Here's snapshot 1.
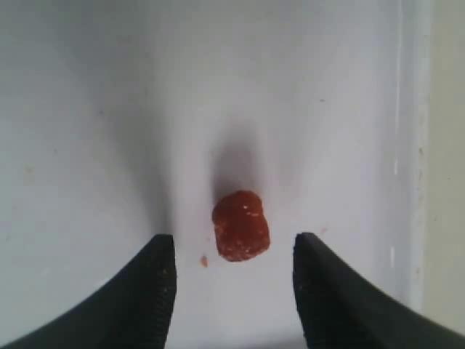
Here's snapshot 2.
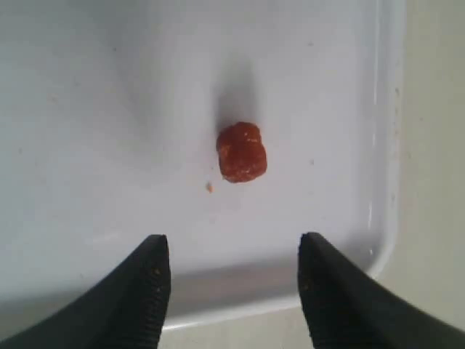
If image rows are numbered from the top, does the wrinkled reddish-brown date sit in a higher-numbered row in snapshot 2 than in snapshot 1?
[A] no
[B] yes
A
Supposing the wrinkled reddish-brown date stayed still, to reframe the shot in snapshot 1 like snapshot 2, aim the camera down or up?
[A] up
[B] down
B
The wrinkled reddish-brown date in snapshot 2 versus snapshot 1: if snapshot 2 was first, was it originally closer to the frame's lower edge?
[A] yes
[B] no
B
